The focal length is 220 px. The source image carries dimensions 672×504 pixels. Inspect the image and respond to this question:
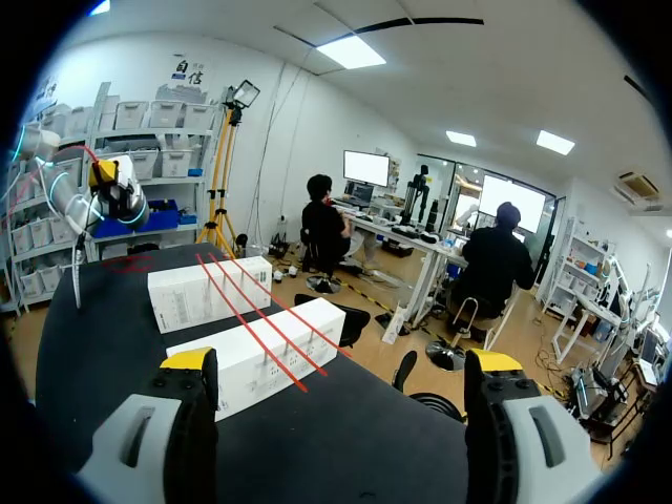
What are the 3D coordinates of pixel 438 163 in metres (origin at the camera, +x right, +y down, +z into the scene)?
(2.602, -2.524, 5.175)

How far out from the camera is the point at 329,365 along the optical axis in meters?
0.376

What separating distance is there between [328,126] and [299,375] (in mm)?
3490

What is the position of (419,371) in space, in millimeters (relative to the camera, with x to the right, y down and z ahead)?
(564, 826, 1382)

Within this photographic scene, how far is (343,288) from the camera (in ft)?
7.813

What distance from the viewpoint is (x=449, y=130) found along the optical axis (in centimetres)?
354.3

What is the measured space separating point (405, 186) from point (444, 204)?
114.4 cm

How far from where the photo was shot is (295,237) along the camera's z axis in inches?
133.75

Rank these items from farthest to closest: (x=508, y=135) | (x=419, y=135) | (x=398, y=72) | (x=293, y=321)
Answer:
(x=419, y=135)
(x=508, y=135)
(x=398, y=72)
(x=293, y=321)

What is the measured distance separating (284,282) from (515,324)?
9.587 ft

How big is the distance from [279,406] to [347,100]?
13.025ft

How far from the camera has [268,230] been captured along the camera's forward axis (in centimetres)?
295.1

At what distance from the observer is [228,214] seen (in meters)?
2.399

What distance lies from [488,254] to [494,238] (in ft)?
0.364

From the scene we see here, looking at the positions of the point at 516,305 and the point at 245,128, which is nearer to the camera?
the point at 245,128

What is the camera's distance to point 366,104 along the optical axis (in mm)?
3390

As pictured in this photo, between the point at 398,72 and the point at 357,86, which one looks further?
the point at 357,86

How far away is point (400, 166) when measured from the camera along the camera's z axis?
5051 millimetres

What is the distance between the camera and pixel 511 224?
112.8 cm

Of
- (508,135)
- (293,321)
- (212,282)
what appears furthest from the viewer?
(508,135)

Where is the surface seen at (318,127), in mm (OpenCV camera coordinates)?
(-344, -1937, 2898)

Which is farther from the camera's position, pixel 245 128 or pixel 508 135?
pixel 508 135

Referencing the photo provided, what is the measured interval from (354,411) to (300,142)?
3.169 metres
